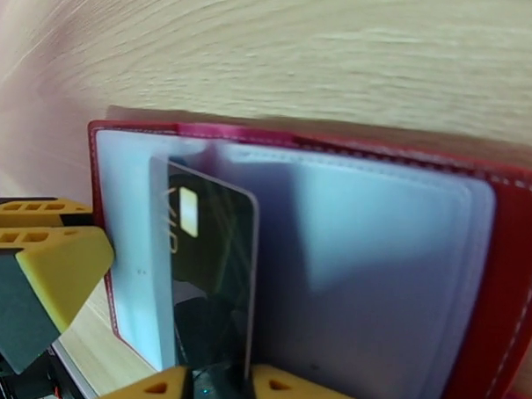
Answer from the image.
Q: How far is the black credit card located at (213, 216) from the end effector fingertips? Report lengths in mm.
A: 45 millimeters
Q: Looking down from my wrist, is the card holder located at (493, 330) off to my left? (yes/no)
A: no
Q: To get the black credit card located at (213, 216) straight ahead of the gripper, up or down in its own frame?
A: up
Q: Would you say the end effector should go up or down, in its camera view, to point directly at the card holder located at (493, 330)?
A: up
